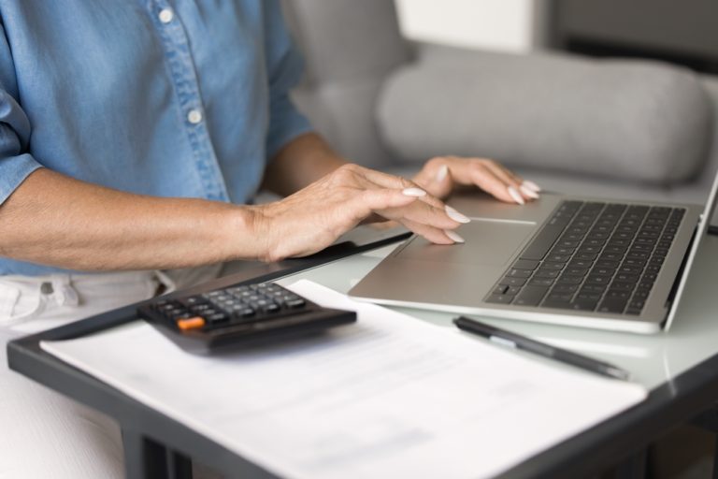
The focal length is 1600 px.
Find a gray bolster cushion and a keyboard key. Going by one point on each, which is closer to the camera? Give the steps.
Gray bolster cushion: at (551, 113), depth ~ 208.8 cm
Keyboard key: at (543, 240), depth ~ 127.8 cm
Depths: 127.8 < 208.8
Closer to the camera: keyboard key
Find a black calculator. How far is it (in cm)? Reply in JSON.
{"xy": [238, 316], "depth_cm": 104.9}
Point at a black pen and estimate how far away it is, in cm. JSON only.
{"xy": [539, 348], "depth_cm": 105.3}
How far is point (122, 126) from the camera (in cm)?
141.5
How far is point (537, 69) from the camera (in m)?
2.165
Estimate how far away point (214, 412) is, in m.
0.968
